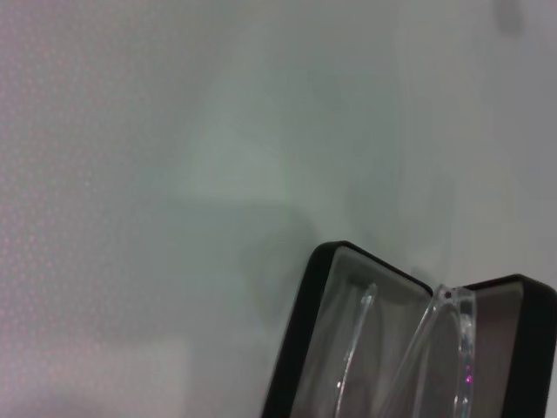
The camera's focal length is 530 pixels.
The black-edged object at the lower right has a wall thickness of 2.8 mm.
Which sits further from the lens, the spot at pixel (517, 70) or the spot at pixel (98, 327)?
the spot at pixel (517, 70)
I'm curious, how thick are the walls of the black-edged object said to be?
2.8 mm
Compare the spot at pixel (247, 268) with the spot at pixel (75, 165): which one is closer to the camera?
the spot at pixel (75, 165)
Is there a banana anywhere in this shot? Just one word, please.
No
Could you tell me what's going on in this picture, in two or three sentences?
A pale, mostly bare surface fills most of the view, with soft shadows and a speckled pinkish tint along the left side. In the lower right there is a black-rimmed, case-like object with a grey interior, cut off by the edge of the photo. Clear, shiny curved plastic pieces are visible in and around it.
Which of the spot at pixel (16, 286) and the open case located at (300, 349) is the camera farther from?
the open case located at (300, 349)
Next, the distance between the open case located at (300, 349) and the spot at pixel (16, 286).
3.8 in
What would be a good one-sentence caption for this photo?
A black-edged, case-like object with clear plastic pieces sits on a pale surface.
